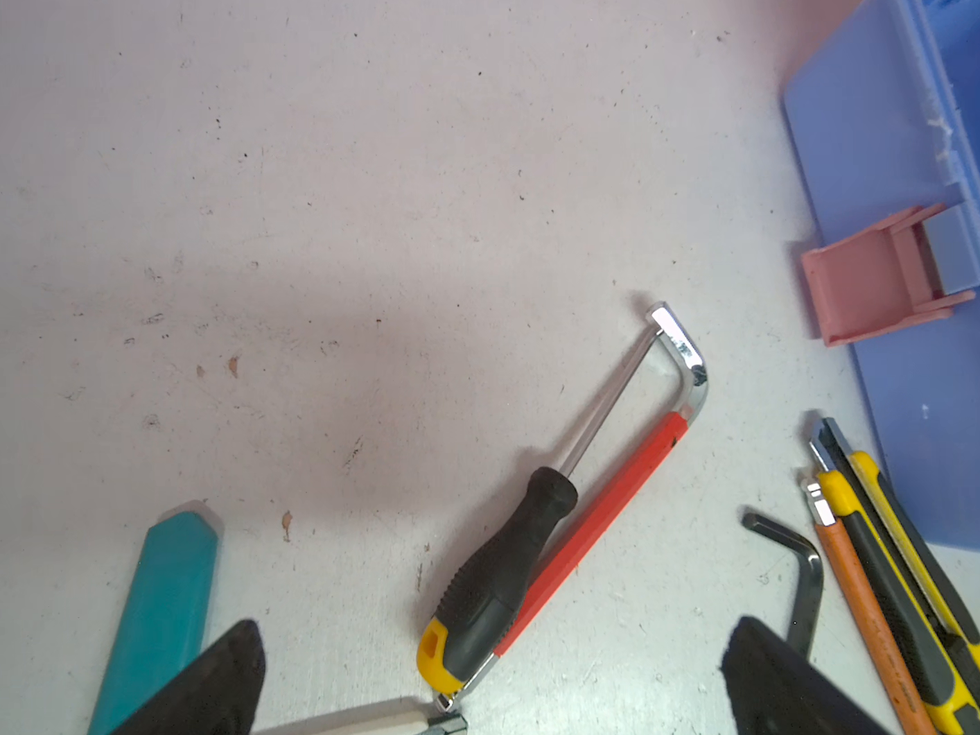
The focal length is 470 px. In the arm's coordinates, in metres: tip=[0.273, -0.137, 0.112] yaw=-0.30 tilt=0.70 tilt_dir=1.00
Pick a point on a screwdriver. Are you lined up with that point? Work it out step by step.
Screwdriver: pixel (480, 604)
Going straight down, the gripper lands at: (433, 569)
Error right in the image ≈ 0.015 m
Error up in the image ≈ -0.008 m
Image right, in the arm's axes = (cos(yaw), sin(yaw)) = (cos(-0.30), sin(-0.30)) = (0.955, -0.296)
Image up, in the arm's axes = (-sin(yaw), cos(yaw)) = (0.296, 0.955)
Move = error right * image right + error up * image up = 0.015 * (0.955, -0.296) + (-0.008) * (0.296, 0.955) = (0.012, -0.012) m
Goal = tip + move = (0.273, -0.137) + (0.012, -0.012) = (0.285, -0.149) m
Distance to move = sqrt(0.012^2 + (-0.012)^2) = 0.017 m
Lined up (within 0.02 m)? 0.017 < 0.02, so yes
